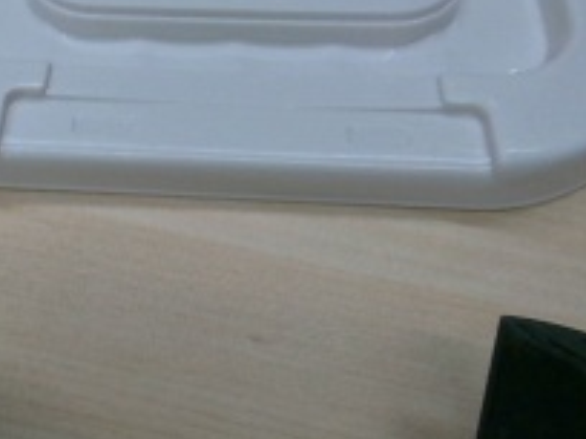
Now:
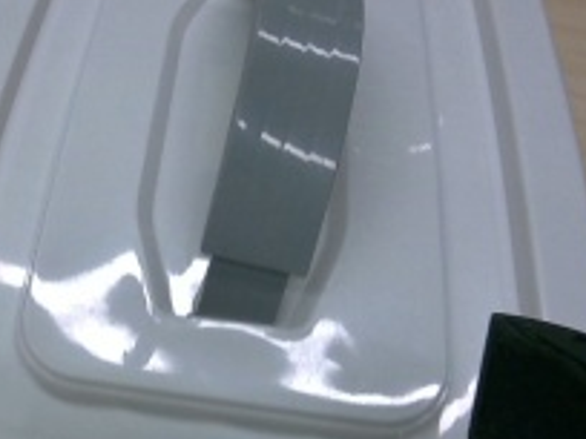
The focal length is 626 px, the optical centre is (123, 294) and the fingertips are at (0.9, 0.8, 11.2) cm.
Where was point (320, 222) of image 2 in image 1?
out of view
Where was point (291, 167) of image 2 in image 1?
out of view
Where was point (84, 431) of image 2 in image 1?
[103, 57]
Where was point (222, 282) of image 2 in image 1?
out of view
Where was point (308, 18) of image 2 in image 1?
out of view
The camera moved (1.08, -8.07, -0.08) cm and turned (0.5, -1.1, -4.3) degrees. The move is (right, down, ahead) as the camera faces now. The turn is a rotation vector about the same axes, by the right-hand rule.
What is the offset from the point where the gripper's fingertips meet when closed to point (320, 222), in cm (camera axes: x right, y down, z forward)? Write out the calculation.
Same point in image 1: out of view, so can't triangulate
Depth ≈ 13.3 cm
Right of the camera = (x − centre x) × depth ÷ focal length = (320 − 123) × 13.3 ÷ 626 = 4.2 cm
Down from the camera = (y − centre y) × depth ÷ focal length = (222 − 294) × 13.3 ÷ 626 = -1.5 cm
From the fingertips = (right, down, depth) − fingertips = (4.2, -1.5, 13.3) − (0.9, 0.8, 11.2) = (3.3, -2.3, 2.1) cm
Would closing now pinch that exact spot? no
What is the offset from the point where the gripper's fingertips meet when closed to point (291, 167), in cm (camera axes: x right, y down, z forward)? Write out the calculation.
Same point in image 1: out of view, so can't triangulate
Depth ≈ 13.3 cm
Right of the camera = (x − centre x) × depth ÷ focal length = (291 − 123) × 13.3 ÷ 626 = 3.6 cm
Down from the camera = (y − centre y) × depth ÷ focal length = (167 − 294) × 13.3 ÷ 626 = -2.7 cm
From the fingertips = (right, down, depth) − fingertips = (3.6, -2.7, 13.3) − (0.9, 0.8, 11.2) = (2.7, -3.5, 2.1) cm
Would closing now pinch that exact spot? no
